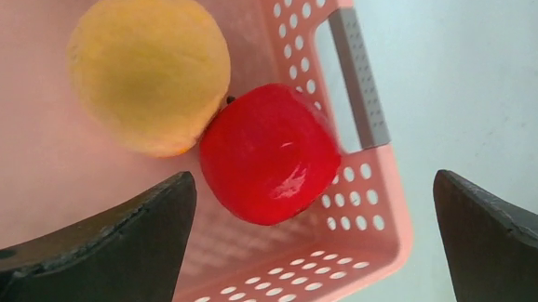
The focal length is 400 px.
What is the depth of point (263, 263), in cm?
25.1
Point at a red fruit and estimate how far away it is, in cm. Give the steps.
Pixel: (270, 151)
Edges: (220, 202), (315, 107)
Apparent size = √((315 − 220)² + (202 − 107)²) = 134 px
True size ≈ 7.1 cm
Depth = focal length × true size / apparent size = 400 × 7.1 / 134 = 21.2 cm
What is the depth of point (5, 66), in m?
0.205
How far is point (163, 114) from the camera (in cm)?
18.9
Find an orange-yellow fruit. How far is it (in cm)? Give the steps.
Pixel: (149, 59)
Edges: (90, 7), (209, 119)
Apparent size = √((209 − 90)² + (119 − 7)²) = 163 px
True size ≈ 7.5 cm
Depth = focal length × true size / apparent size = 400 × 7.5 / 163 = 18.4 cm
